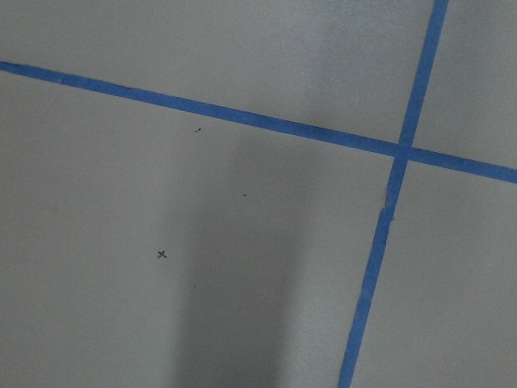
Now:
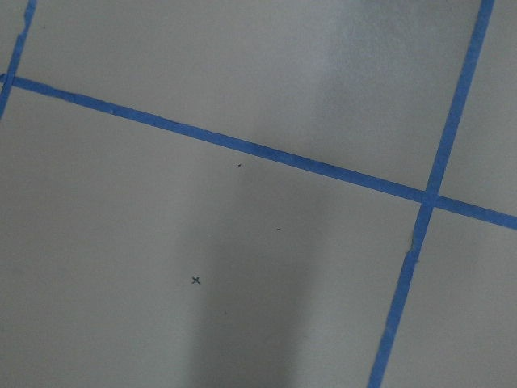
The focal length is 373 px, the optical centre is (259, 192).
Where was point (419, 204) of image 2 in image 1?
[392, 158]
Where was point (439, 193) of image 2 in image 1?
[414, 145]
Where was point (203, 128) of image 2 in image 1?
[158, 92]
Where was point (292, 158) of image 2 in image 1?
[255, 117]
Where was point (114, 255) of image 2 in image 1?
[75, 234]
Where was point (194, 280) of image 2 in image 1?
[160, 254]
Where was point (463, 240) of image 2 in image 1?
[440, 194]
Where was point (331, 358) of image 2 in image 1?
[308, 325]
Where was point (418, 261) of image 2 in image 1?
[393, 219]
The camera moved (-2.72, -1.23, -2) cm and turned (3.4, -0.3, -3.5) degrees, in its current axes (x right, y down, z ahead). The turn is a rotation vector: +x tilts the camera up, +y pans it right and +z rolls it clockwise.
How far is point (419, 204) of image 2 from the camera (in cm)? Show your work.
In image 1: (392, 158)
Lens distortion: small
Corrected for the turn = (392, 158) rotated by (-3.4, 0.3, 3.5) degrees = (395, 188)
Shift in x = 395 - 419 = -24 px
Pixels from centre = 395 - 259 = 136 px
Depth = (focal length × move right - pixels from centre × move ahead) / shift = (373 × (-2.72) - 136 × (-2)) / (-24) = (-1014.56 - (-272)) / (-24) = -742.56 / (-24) = 30.9 cm
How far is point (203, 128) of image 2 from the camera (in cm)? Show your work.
In image 1: (158, 92)
Lens distortion: small
Corrected for the turn = (158, 92) rotated by (-3.4, 0.3, 3.5) degrees = (167, 110)
Shift in x = 167 - 203 = -36 px
Pixels from centre = 167 - 259 = -92 px
Depth = (focal length × move right - pixels from centre × move ahead) / shift = (373 × (-2.72) - (-92) × (-2)) / (-36) = (-1014.56 - 184) / (-36) = -1198.56 / (-36) = 33.3 cm
